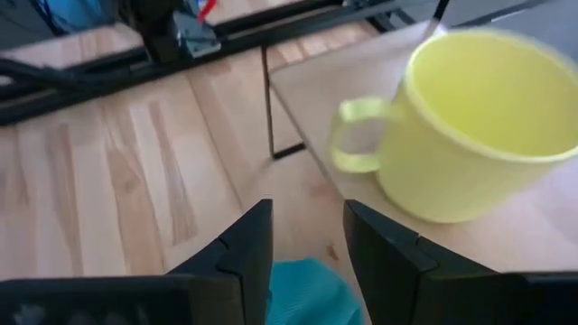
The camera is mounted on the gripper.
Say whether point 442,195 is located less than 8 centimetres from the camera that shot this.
no
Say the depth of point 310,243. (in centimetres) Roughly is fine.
around 34 centimetres
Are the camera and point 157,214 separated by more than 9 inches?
yes
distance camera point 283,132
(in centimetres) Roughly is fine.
around 42 centimetres
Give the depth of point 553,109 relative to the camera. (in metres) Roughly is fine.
around 0.15 metres
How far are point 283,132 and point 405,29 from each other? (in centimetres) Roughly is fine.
around 20 centimetres
